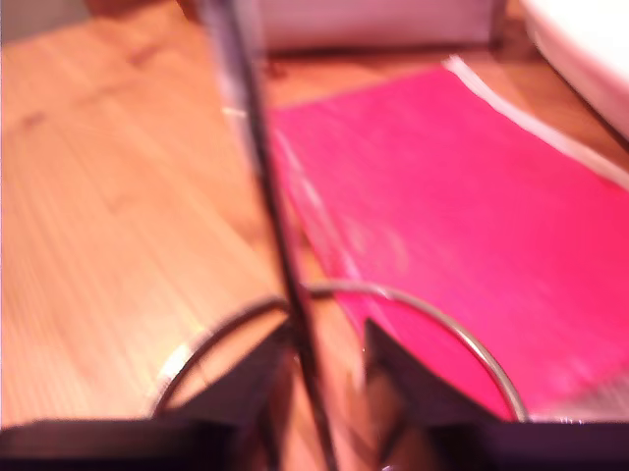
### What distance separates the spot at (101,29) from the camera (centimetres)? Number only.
53.0

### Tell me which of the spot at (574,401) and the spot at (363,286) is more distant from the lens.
spot at (363,286)

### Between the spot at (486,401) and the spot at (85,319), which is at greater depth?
spot at (85,319)

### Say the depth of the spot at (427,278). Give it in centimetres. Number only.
20.0

